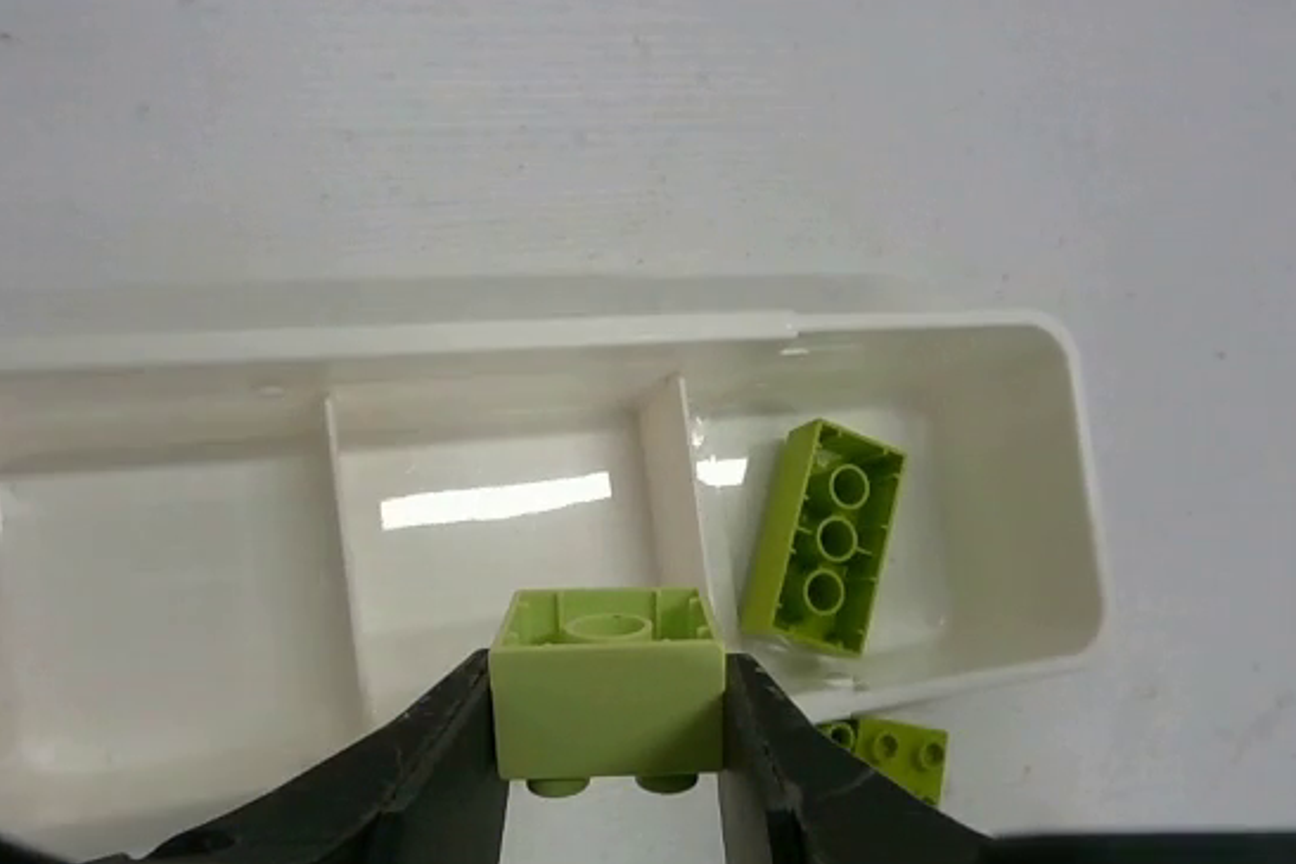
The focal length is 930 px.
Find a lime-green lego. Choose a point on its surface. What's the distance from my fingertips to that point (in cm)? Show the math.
Where the fingertips would meet: at (630, 673), depth ≈ 14.9 cm
Lime-green lego: at (828, 524), depth ≈ 27.1 cm
Ahead = object depth - fingertip depth = 27.1 - 14.9 = 12.2 cm
Right of the fingertips ≈ 5.3 cm
Down from the fingertips ≈ -3.0 cm
Distance = √(ahead² + right² + down²) = √(12.2² + 5.3² + (-3.0)²) = 13.6 cm
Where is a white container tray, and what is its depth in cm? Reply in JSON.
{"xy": [195, 557], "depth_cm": 23.3}
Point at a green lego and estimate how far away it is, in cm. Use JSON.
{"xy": [906, 753], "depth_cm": 27.6}
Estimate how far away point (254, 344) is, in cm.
18.6
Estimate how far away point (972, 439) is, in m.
0.288
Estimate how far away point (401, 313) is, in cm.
25.7
